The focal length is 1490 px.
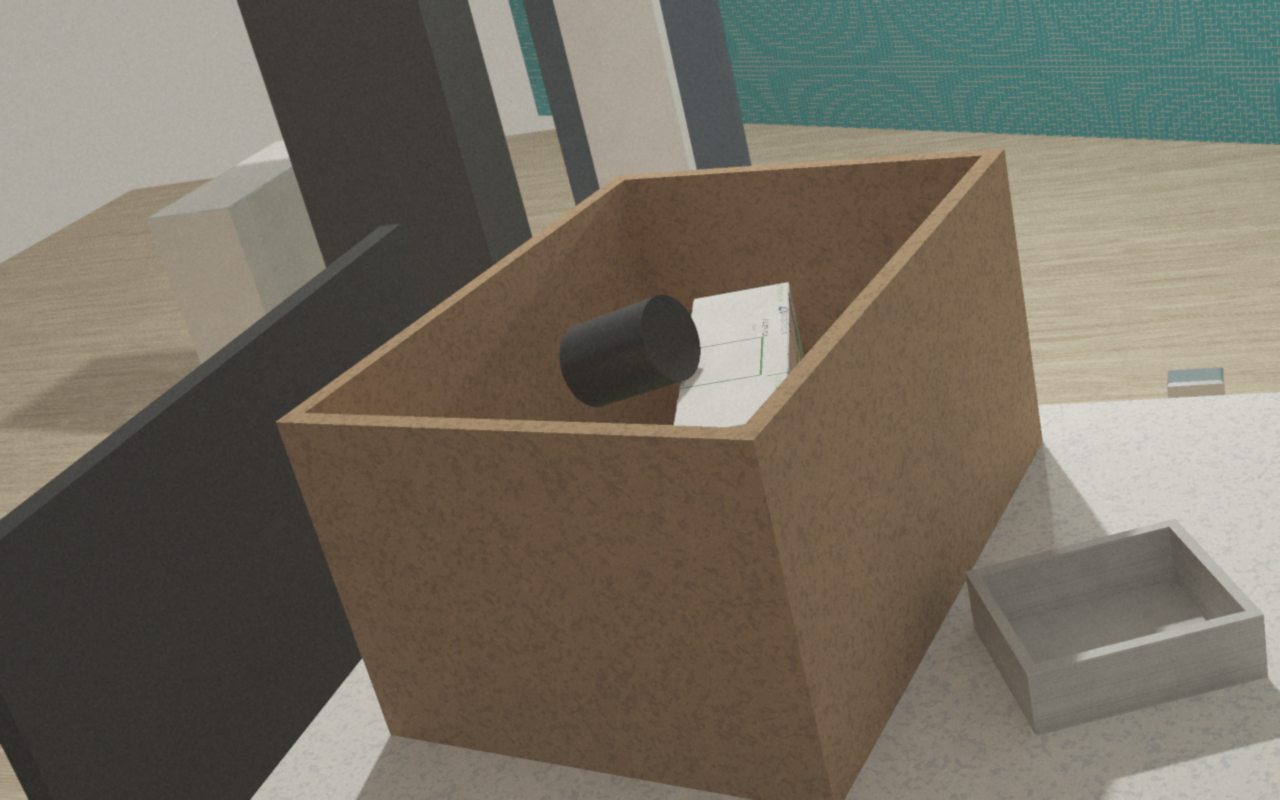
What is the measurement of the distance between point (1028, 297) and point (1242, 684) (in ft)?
8.685

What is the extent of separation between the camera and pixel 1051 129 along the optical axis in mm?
4351

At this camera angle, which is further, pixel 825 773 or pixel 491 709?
pixel 491 709

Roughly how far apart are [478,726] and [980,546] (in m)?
0.338

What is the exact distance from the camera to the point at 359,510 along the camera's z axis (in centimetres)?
83.5

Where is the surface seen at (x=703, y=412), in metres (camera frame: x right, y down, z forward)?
(0.036, 0.007, 0.837)

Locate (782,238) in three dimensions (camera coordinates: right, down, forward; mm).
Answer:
(103, -117, 1079)

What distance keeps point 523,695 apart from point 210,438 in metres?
0.310

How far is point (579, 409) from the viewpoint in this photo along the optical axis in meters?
1.075

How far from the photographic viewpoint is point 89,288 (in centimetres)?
530.0

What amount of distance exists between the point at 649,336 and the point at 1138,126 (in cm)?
362.5

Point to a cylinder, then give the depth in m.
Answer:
[630, 351], 0.867 m

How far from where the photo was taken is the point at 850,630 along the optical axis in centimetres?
77.7

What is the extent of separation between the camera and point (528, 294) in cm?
101.8

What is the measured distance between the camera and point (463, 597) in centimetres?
82.7

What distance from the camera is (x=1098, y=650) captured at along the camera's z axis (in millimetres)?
774

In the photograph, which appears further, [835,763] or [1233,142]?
[1233,142]

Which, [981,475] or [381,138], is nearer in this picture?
[981,475]
